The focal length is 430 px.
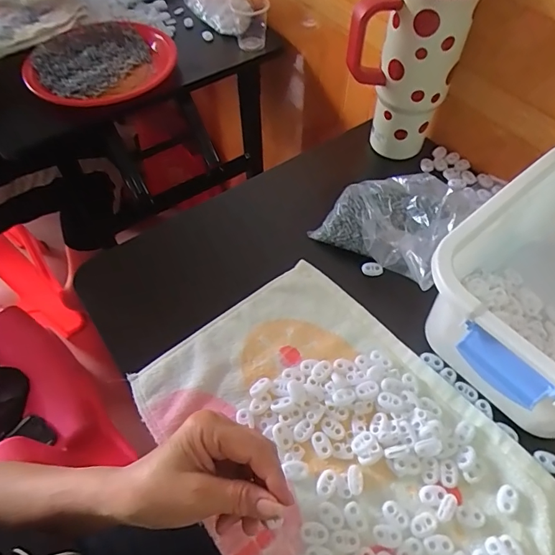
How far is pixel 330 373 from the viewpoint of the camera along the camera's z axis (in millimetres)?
404

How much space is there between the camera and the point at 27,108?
0.673 meters

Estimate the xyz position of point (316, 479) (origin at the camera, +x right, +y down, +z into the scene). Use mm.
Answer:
(32, 169, 363)

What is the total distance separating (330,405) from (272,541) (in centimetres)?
11.5

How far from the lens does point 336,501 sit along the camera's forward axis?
1.156ft

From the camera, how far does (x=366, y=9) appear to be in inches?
17.33

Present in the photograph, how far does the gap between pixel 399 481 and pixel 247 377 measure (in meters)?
0.158

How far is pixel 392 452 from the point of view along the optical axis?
14.25 inches

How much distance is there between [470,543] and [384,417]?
10.9cm

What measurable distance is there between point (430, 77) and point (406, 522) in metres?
0.446

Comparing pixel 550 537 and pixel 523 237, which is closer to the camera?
pixel 550 537

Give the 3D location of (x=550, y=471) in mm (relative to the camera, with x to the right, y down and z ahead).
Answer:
(231, 164, 367)

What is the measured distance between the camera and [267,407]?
0.391 metres

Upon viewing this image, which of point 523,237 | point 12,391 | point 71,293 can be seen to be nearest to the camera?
point 523,237

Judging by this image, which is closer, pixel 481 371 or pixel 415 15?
pixel 481 371

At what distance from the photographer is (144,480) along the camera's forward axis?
0.294m

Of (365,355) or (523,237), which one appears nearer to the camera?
(365,355)

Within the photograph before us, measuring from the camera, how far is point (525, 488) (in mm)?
353

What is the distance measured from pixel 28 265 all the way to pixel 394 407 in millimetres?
1052

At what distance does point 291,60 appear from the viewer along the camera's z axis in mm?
842

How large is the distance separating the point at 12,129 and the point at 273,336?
56.8 centimetres

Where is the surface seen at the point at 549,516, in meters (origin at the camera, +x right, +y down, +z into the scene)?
(0.215, 0.189, 0.344)

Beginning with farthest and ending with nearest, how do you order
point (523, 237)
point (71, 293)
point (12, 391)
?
point (71, 293) > point (12, 391) > point (523, 237)
